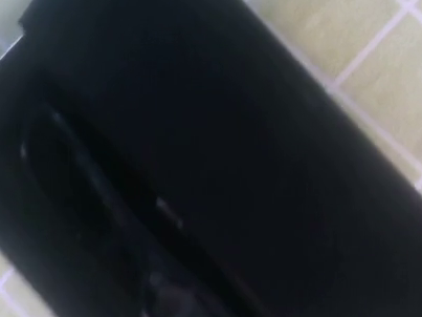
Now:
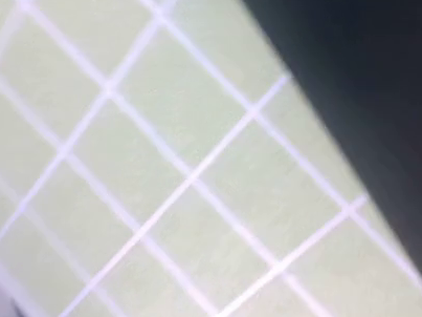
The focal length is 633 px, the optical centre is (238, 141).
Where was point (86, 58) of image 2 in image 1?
out of view
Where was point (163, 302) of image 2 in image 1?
out of view
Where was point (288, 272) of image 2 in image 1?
out of view
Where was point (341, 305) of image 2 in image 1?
out of view
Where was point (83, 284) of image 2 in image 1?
out of view
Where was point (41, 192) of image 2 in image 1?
out of view
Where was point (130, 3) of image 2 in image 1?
out of view
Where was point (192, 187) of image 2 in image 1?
out of view
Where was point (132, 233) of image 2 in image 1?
out of view
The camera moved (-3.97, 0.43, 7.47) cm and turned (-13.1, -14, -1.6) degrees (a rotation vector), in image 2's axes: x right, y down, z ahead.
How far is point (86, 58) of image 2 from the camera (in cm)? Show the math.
Same point in image 1: out of view, so can't triangulate
Depth ≈ 25.5 cm
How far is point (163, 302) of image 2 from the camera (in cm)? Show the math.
Same point in image 1: out of view, so can't triangulate
Depth ≈ 27.8 cm
